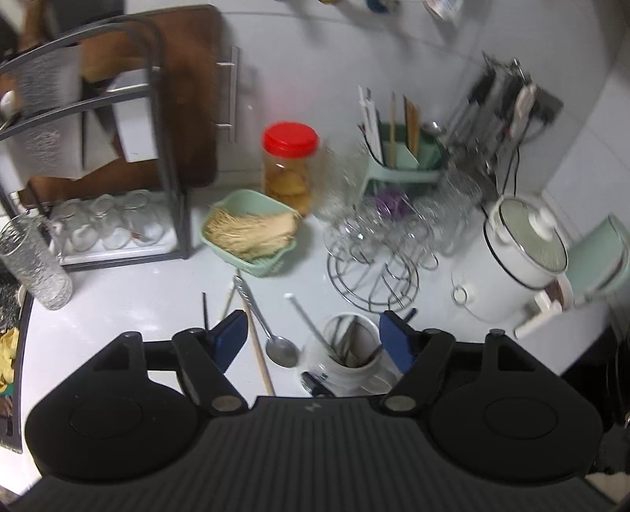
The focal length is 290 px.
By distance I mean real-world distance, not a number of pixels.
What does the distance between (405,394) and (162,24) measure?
1.553ft

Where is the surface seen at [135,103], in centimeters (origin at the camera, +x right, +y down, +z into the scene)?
(-19.5, -15.8, 25.1)

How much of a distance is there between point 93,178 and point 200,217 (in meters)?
0.22

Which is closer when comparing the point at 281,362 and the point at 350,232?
the point at 281,362

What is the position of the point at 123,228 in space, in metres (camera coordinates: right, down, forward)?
(-0.332, -0.035, 0.438)

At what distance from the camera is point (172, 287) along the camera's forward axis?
0.43m

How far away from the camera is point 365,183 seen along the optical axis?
0.52 metres

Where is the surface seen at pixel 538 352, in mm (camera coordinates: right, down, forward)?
(465, 216, 453)

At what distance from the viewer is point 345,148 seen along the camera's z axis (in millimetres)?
474

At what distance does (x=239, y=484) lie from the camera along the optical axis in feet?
0.12

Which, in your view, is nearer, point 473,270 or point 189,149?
point 189,149

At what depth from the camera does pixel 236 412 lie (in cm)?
5.6

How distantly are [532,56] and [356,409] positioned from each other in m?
0.78

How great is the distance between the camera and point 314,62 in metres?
0.41

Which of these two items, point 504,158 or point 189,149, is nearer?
point 189,149

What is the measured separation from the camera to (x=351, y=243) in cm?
45.4

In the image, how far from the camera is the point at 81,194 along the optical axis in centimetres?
39.0

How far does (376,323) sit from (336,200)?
22.4cm

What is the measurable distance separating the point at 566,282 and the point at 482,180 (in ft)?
1.04

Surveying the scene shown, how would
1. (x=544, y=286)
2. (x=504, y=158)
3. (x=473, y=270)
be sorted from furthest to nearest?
(x=504, y=158) → (x=473, y=270) → (x=544, y=286)

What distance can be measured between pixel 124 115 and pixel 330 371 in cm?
35.8

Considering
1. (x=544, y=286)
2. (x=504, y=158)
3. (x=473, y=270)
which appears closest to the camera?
(x=544, y=286)

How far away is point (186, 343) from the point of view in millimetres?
86
